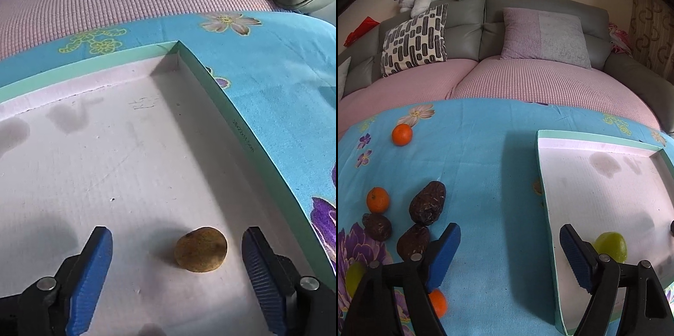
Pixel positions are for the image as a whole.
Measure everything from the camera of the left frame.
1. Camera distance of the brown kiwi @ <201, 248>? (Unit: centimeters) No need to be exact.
Roughly 12 cm from the viewpoint.
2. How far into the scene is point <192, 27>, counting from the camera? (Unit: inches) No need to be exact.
It's 11 in away.
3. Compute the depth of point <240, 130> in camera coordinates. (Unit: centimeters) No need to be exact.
Somewhere near 16 cm.
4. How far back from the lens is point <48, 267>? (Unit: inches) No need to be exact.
Maybe 5 in.
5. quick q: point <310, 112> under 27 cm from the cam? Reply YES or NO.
YES
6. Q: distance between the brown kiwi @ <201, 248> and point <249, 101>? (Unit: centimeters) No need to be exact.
The distance is about 13 cm.
